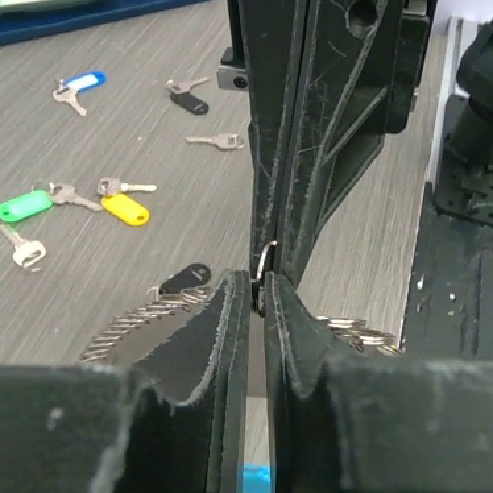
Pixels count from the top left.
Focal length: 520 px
Input: A guess about which side of the plain silver key at column 226, row 141 the green-tagged key at column 23, row 207 is on turned out correct. Which side was guessed, left or right? Answer in JSON.
Output: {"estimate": "left"}
Input: Trimming one side off the image so that the green-tagged key at column 23, row 207 is cut out, which side goes, the right or left? Answer in JSON.
Output: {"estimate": "left"}
